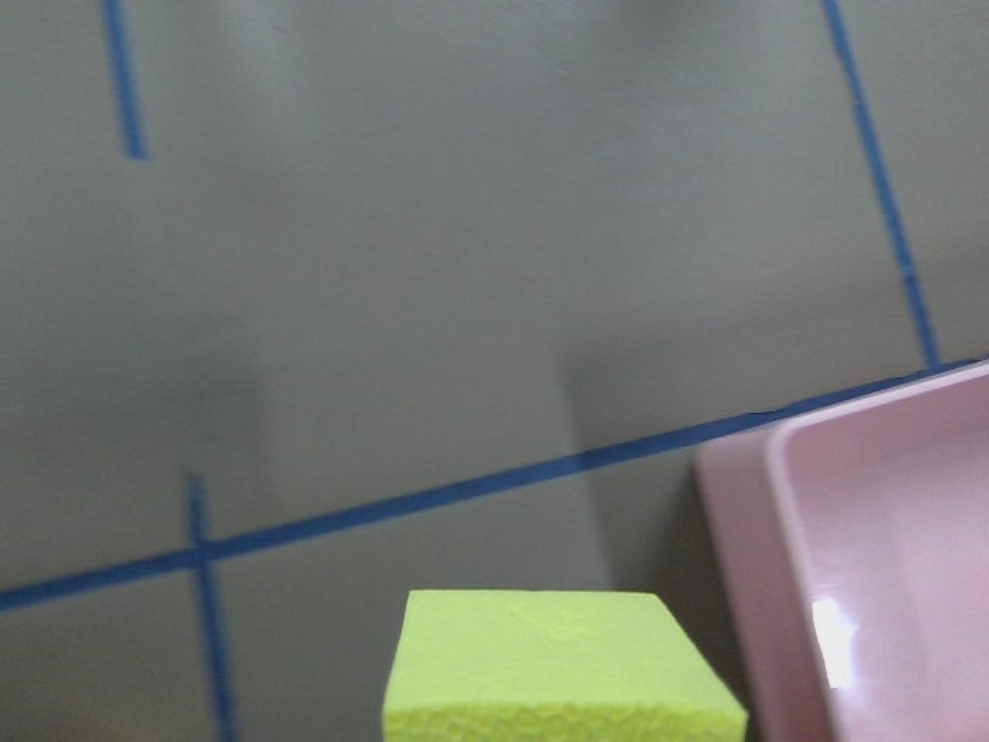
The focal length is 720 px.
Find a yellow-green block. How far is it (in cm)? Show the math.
Location: (496, 665)
Opposite edges: (394, 666), (706, 666)
Apparent size = 706 - 394 = 312 px
Real size: about 5.7 cm
Distance from the camera = focal length * real size / apparent size = 720 * 5.7 / 312 = 13.2 cm
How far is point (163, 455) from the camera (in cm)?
35.3
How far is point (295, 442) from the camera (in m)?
0.361
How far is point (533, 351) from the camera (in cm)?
37.9
